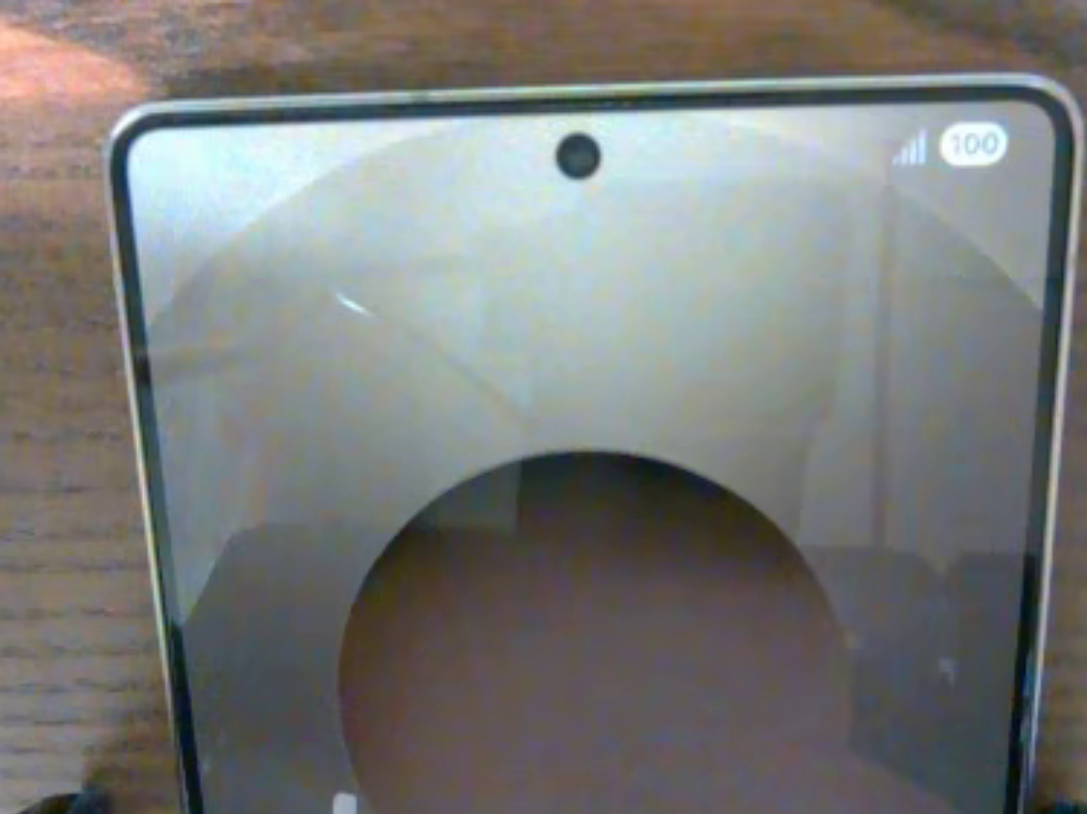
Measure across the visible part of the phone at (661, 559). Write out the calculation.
Real size ≈ 8.2 cm
Edges: (155, 559), (1047, 559)
Size in pixels = 1047 − 155 = 892 px
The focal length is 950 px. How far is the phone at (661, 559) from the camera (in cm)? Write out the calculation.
Distance = focal length × real size ÷ size in pixels = 950 × 8.2 ÷ 892 = 8.7 cm
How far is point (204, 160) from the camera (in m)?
0.078
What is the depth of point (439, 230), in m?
0.078
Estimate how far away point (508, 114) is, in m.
0.076
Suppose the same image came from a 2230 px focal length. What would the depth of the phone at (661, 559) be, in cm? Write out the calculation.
Distance = focal length × real size ÷ size in pixels = 2230 × 8.2 ÷ 892 = 20.5 cm
